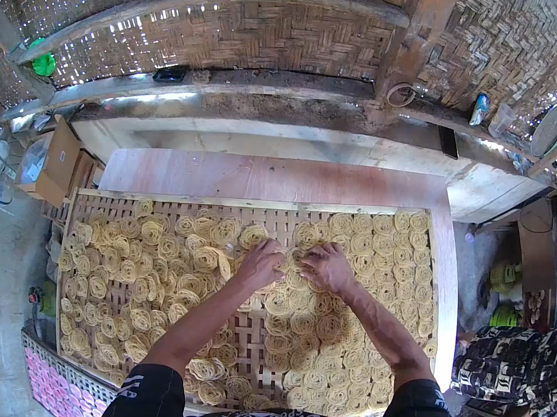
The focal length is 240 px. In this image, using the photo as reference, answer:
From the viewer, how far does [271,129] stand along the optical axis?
2.382 feet

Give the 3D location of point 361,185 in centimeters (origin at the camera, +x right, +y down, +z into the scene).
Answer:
(24.7, -6.8, 68.8)

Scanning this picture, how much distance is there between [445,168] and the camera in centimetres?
78.9

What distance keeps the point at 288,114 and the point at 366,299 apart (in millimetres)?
561

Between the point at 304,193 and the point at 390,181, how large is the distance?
280 millimetres

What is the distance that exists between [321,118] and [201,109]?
0.381m

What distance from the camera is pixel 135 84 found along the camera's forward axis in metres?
0.591

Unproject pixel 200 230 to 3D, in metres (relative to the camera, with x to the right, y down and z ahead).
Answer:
(-0.200, 0.057, 0.598)

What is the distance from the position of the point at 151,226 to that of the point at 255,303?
1.118ft

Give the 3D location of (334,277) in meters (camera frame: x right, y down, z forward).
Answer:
(0.122, 0.151, 0.500)

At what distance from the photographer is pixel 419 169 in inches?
32.87

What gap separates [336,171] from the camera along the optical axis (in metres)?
0.700

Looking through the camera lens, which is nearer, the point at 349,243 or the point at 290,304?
the point at 290,304

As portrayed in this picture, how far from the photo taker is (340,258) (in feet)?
1.736

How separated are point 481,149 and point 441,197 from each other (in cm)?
37.4

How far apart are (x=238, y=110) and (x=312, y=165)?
28.7 cm

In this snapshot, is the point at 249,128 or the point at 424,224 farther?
the point at 249,128

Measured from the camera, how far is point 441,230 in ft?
2.096

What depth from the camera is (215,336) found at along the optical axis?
516 millimetres

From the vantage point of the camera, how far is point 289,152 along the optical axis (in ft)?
2.779

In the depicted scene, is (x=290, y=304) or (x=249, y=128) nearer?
(x=290, y=304)
